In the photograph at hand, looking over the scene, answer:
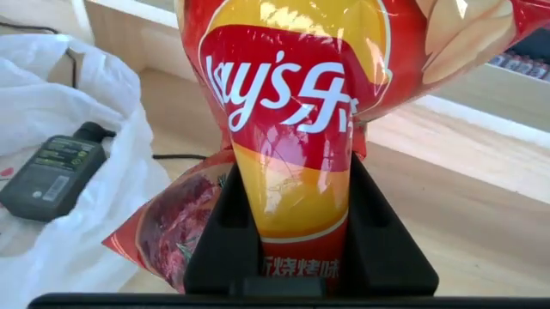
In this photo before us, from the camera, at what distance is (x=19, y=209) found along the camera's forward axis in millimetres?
281

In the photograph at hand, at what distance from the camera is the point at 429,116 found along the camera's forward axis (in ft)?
1.391

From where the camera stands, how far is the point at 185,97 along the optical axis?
19.15 inches

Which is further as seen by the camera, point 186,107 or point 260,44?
point 186,107

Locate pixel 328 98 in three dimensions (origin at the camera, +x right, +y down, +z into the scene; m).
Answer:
(0.013, -0.013, 0.066)

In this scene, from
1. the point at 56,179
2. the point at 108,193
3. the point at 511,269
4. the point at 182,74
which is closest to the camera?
the point at 108,193

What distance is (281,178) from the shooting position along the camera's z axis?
6.8 cm

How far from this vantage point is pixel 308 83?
6.5 centimetres

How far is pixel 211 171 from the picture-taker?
10.5 cm

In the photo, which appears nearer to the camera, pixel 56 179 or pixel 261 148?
pixel 261 148

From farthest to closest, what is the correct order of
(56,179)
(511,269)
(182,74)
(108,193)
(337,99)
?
(182,74)
(511,269)
(56,179)
(108,193)
(337,99)

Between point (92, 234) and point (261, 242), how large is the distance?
0.186 m

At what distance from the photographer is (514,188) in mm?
458

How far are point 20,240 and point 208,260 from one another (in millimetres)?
328

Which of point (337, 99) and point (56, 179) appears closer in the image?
point (337, 99)

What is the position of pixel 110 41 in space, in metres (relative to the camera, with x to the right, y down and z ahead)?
(-0.235, -0.162, 0.399)

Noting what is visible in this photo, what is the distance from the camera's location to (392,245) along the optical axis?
0.070 meters

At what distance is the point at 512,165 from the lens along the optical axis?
43.6cm

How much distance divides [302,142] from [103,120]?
0.384 meters

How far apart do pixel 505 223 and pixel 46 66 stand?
27.58 inches

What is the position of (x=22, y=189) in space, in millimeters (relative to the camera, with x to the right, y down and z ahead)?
(-256, 36, 283)

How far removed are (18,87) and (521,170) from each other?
70.9 cm

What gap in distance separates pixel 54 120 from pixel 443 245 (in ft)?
1.818
